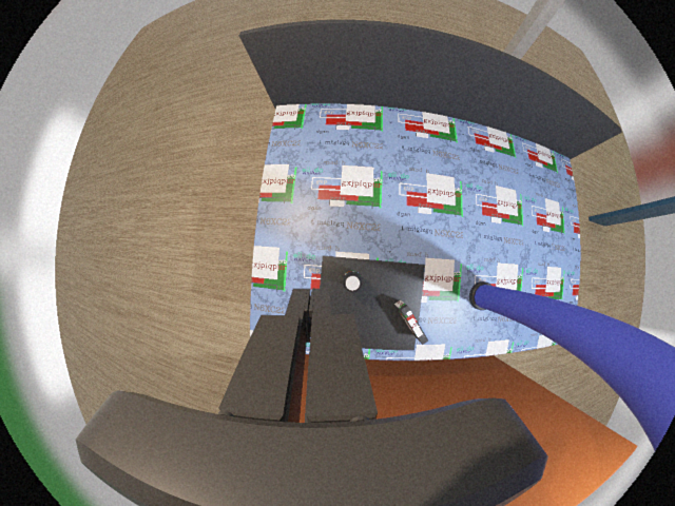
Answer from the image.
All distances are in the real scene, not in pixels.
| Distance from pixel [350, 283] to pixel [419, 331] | 9.1 in |
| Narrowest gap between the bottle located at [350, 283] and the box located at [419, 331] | 4.7 in |
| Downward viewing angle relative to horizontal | 86° |
